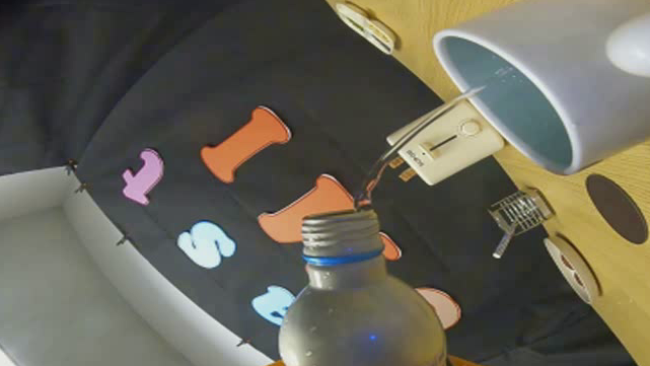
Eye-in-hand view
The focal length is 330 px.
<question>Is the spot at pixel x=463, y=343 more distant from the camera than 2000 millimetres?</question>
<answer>Nope.</answer>
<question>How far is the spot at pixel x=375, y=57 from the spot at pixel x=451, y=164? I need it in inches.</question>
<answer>18.1 inches.</answer>
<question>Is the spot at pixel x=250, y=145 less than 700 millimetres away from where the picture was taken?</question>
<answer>Nope.</answer>
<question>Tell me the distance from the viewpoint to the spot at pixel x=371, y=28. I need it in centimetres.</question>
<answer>49.9 centimetres.</answer>
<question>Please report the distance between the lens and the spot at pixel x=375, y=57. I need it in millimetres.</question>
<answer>818 millimetres.</answer>
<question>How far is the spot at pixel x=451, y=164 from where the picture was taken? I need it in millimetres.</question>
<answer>527 millimetres.</answer>
